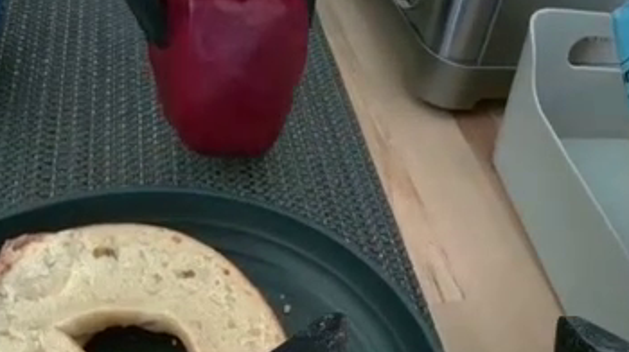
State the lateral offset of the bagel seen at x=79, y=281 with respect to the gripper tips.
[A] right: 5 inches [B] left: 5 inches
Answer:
B
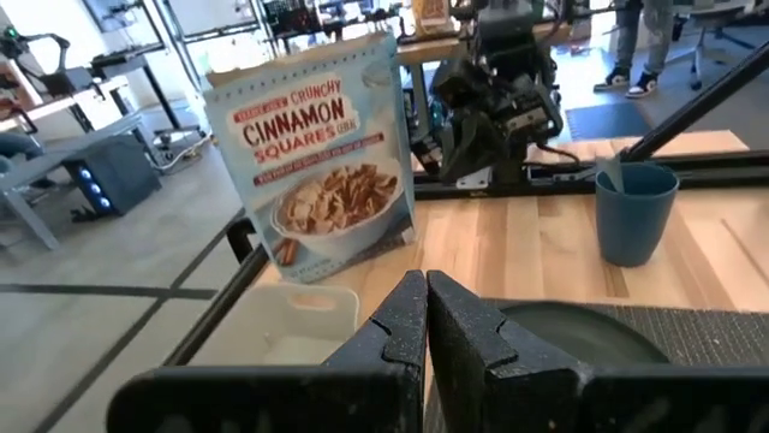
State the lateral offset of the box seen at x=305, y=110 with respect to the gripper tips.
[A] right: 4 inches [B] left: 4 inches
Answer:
B
